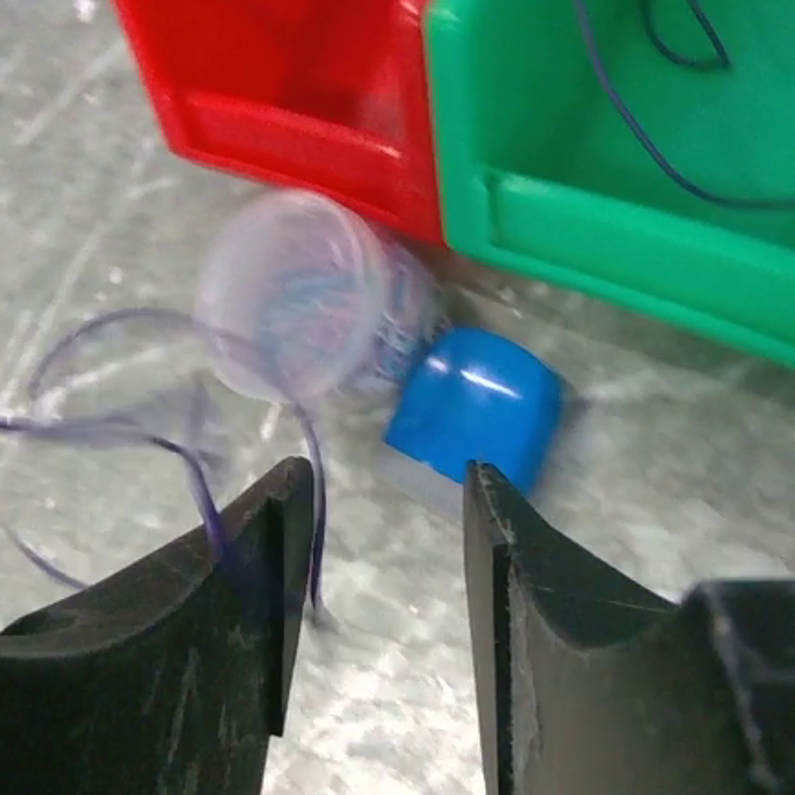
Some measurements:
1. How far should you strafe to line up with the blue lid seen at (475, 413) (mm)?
right by 22 mm
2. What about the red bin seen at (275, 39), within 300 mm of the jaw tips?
yes
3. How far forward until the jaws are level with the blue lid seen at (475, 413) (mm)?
55 mm
